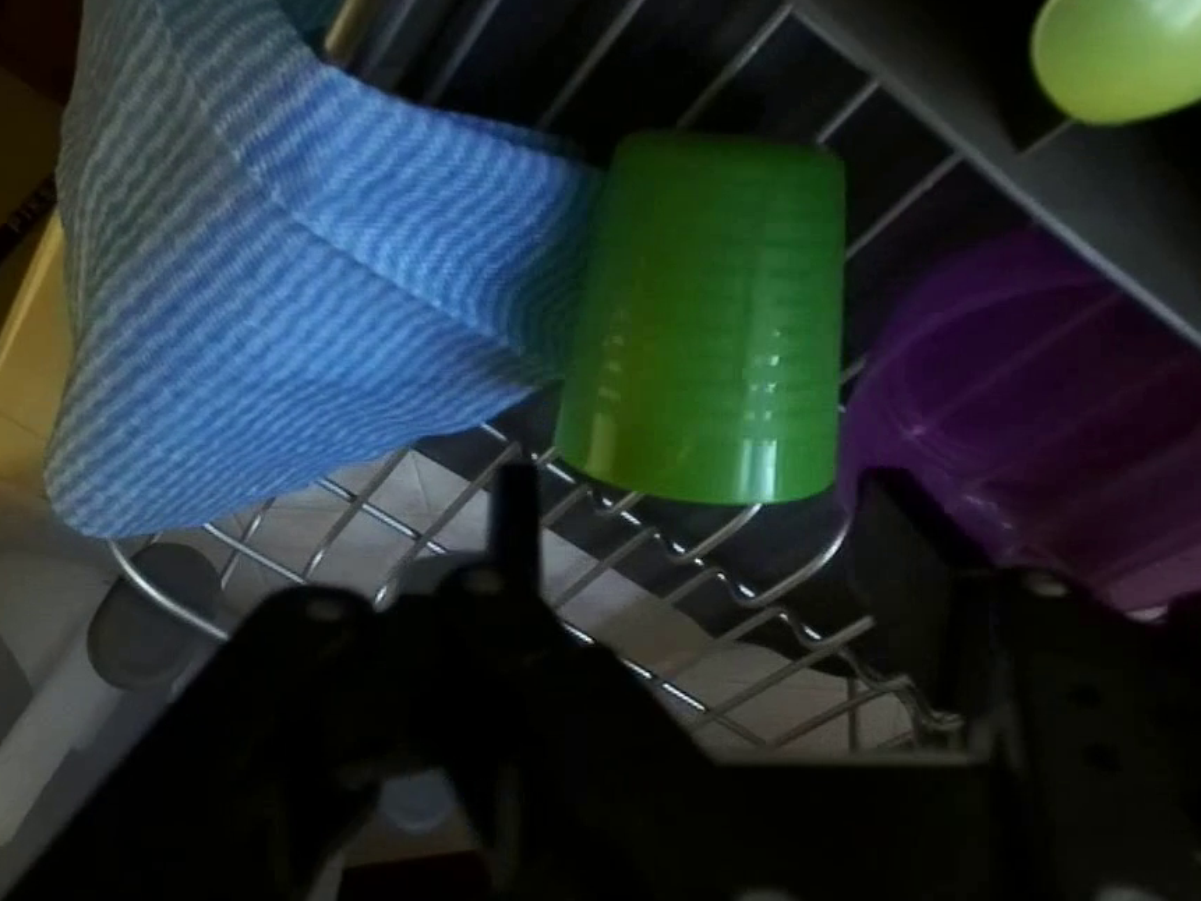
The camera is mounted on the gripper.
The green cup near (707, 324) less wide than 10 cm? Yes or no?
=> yes
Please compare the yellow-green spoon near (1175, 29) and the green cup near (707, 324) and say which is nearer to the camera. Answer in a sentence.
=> Weighing the yellow-green spoon near (1175, 29) against the green cup near (707, 324) for camera distance, the nearer is the yellow-green spoon.
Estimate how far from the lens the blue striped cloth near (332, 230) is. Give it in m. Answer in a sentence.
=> In camera coordinates, the blue striped cloth near (332, 230) has a depth of 0.238 m.
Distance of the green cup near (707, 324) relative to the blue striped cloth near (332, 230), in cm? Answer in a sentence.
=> The Euclidean distance from the blue striped cloth near (332, 230) to the green cup near (707, 324) measures 8.9 cm.
